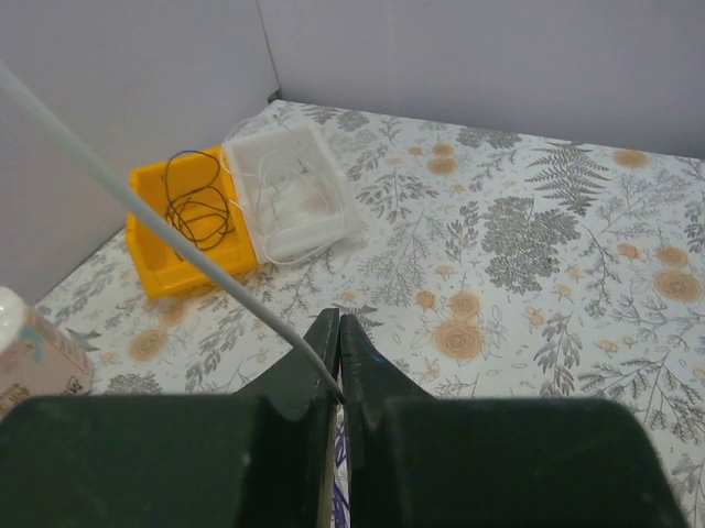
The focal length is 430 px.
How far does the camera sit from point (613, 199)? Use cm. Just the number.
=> 50.5
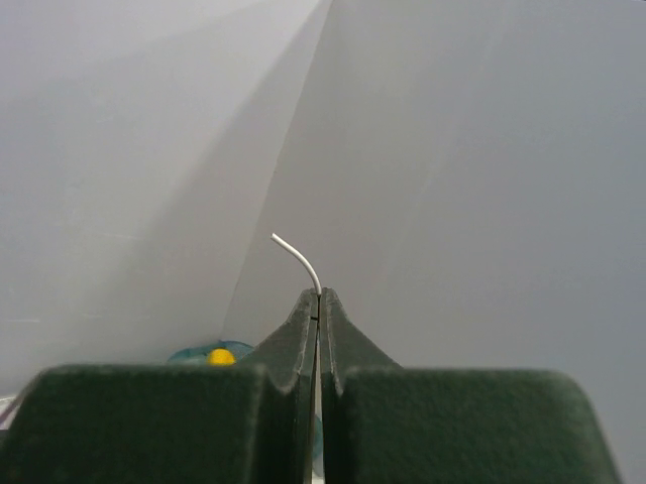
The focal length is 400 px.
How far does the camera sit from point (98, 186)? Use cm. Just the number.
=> 71.8
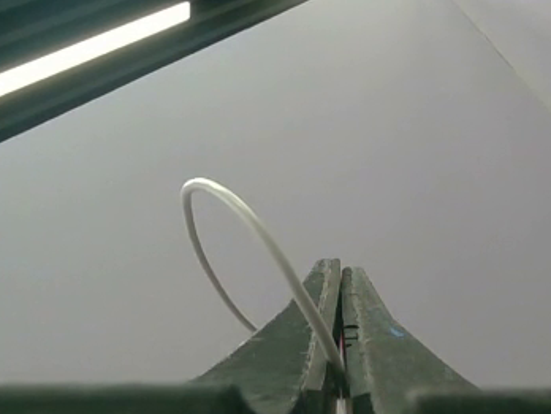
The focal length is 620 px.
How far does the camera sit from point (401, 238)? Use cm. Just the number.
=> 77.2
